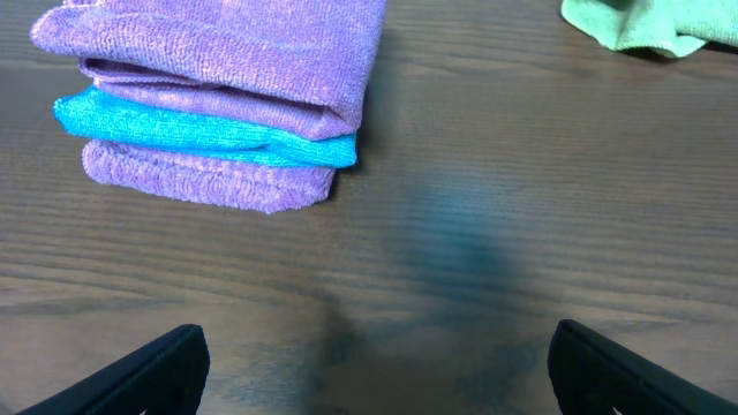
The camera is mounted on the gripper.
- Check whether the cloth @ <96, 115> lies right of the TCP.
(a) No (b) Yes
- (a) No
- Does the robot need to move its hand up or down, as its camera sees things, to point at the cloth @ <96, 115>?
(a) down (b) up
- (b) up
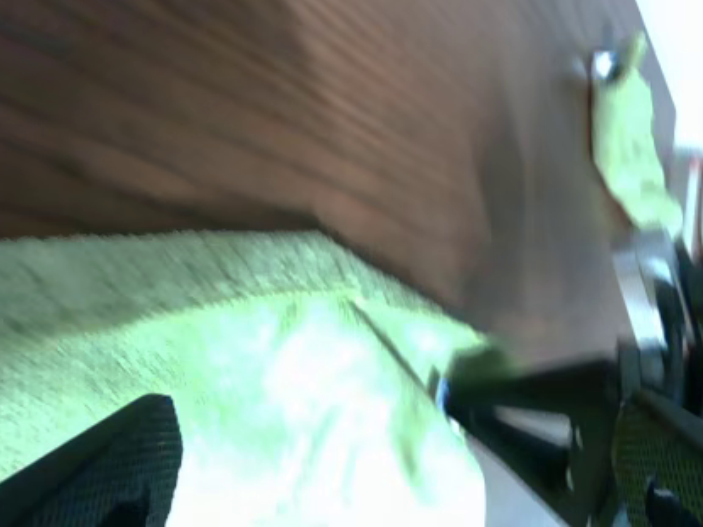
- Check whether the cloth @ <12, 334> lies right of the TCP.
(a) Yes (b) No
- (b) No
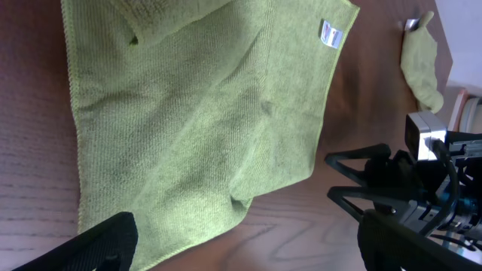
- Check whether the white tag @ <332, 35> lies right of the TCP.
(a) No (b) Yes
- (b) Yes
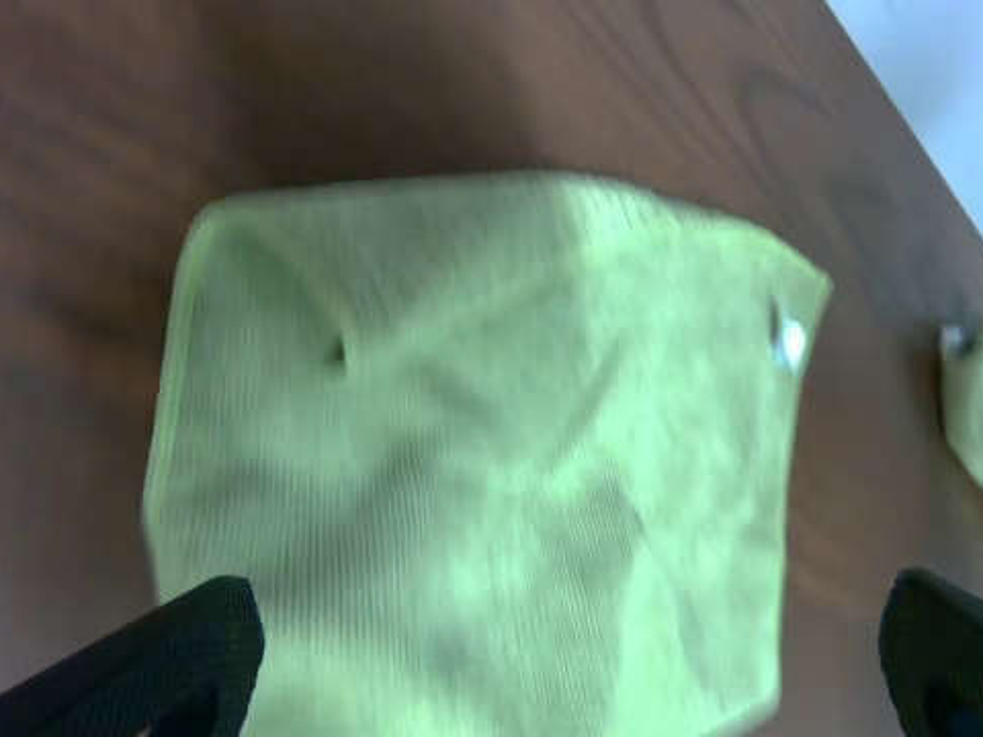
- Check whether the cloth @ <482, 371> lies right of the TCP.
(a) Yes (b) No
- (b) No
